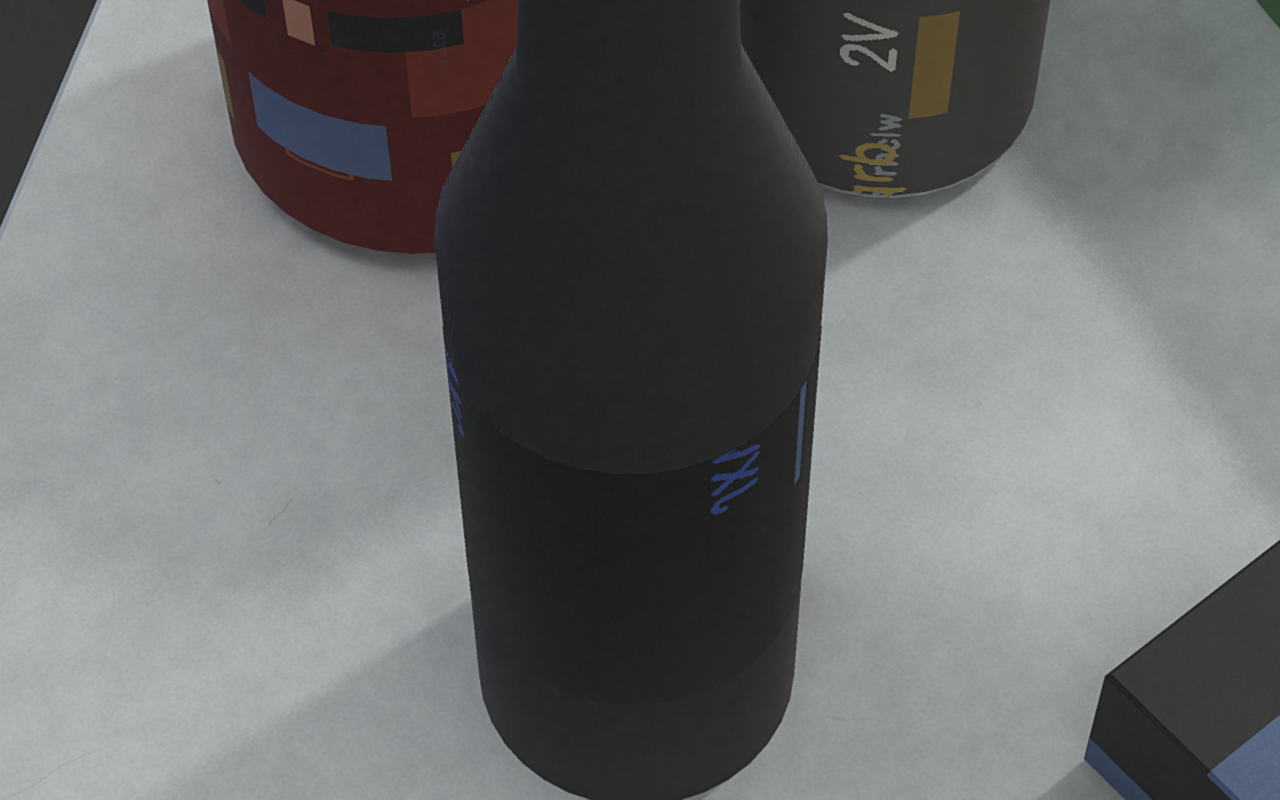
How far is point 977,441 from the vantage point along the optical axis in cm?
60.8

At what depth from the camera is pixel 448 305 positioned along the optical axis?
1.519 feet

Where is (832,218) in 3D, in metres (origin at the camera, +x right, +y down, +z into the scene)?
(0.040, -0.038, 0.639)

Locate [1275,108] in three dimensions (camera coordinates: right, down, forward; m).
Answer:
(0.136, -0.062, 0.654)

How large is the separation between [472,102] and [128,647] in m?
0.123

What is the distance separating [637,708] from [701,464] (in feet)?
0.253

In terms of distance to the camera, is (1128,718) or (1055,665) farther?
(1055,665)

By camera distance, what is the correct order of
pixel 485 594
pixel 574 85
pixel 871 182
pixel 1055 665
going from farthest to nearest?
pixel 871 182
pixel 1055 665
pixel 485 594
pixel 574 85

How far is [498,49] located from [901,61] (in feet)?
0.265

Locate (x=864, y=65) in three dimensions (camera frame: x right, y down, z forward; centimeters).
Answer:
(4.4, -6.6, 60.2)

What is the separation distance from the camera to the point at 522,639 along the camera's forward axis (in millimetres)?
526

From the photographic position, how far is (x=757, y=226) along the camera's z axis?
44.2 centimetres

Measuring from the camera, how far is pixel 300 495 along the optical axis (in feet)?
1.974

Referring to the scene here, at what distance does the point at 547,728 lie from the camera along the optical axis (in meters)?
0.548

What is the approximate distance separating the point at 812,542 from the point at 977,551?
3.2 cm

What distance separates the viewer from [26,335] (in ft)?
2.045

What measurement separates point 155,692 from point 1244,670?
20.2 centimetres

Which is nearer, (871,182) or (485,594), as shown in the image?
(485,594)

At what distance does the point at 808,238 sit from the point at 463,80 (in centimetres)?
14.5

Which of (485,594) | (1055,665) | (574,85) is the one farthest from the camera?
(1055,665)

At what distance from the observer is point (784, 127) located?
0.453m

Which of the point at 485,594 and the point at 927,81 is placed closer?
the point at 485,594

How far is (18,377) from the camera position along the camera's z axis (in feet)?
2.026
